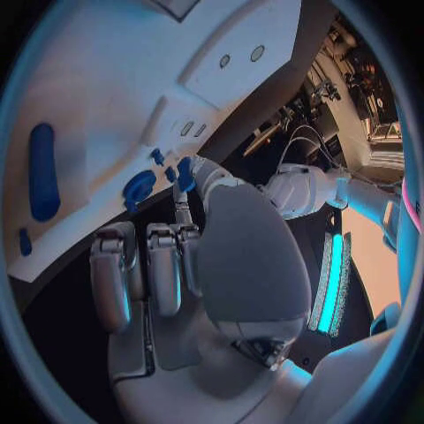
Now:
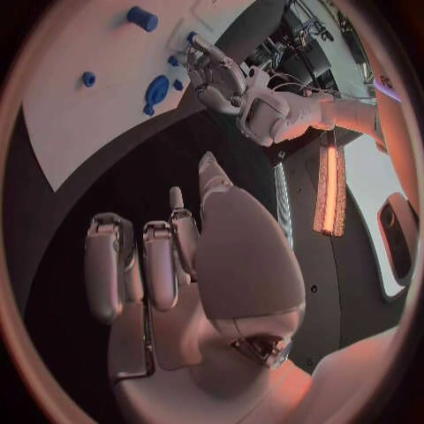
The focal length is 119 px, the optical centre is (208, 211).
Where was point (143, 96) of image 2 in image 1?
[121, 194]
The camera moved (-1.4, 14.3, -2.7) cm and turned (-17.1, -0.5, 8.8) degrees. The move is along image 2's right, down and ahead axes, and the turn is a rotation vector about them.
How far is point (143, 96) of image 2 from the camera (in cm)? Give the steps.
Match in image 1: (121, 194)
Lens distortion: too large to triangulate
Depth by eye: about 18.0 cm
